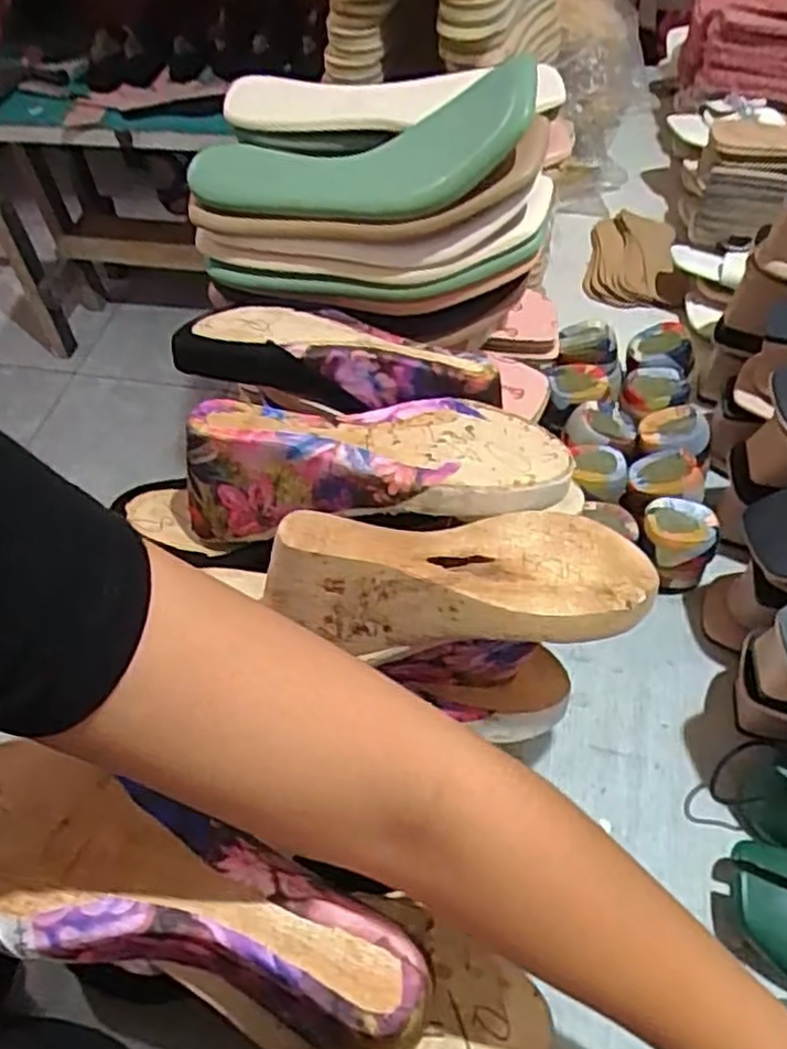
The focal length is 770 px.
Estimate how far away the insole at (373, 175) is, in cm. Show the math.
Endpoints: (196, 202), (535, 101)
Actual span ≈ 23.6 cm
Span in pixels = sqrt((535 - 196)^2 + (202 - 101)^2) = 354 px
Distance = focal length * actual span / span in pixels = 770 * 23.6 / 354 = 51.3 cm
